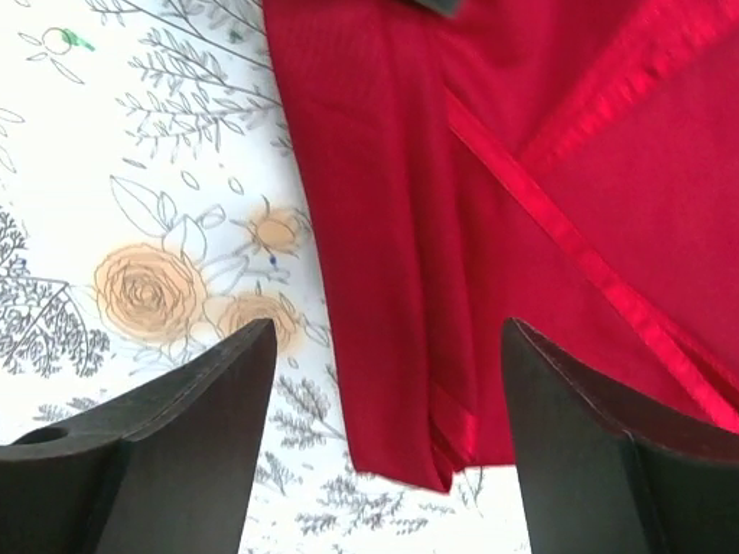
Prompt: Does pixel (172, 87) fall at a range of less than 400 millimetres from the camera? Write 1 for yes and 0 for no.
Response: 1

Prompt: Does pixel (0, 58) fall at a range of less than 80 millimetres from the camera? Write 1 for yes and 0 for no.
Response: 0

Prompt: Does pixel (430, 227) fall at a range of less than 70 millimetres from the camera? Write 1 for yes and 0 for no.
Response: 0

Prompt: Does pixel (110, 221) fall at a range of less than 500 millimetres from the camera? Write 1 for yes and 0 for no.
Response: 1

Prompt: Does pixel (589, 416) fall at a range of less than 200 millimetres from the camera? Write 1 for yes and 0 for no.
Response: 1

Prompt: Does pixel (589, 471) fall at a range of less than 200 millimetres from the camera? Write 1 for yes and 0 for no.
Response: 1

Prompt: How far from the camera would you say pixel (592, 152) is?
Response: 187 millimetres.

